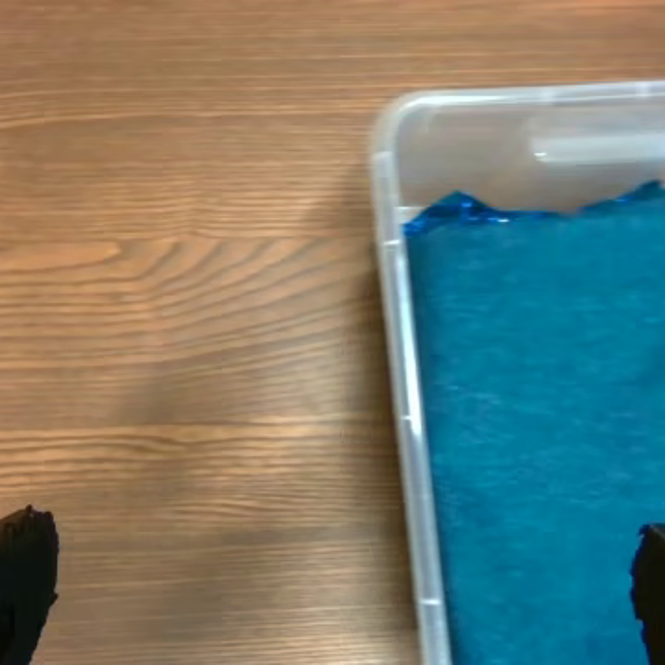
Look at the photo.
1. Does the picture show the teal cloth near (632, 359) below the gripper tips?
No.
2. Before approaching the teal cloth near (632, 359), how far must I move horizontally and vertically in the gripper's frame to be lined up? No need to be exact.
Right by 14 centimeters and down by 7 centimeters.
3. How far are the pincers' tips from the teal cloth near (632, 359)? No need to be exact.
~25 centimeters.
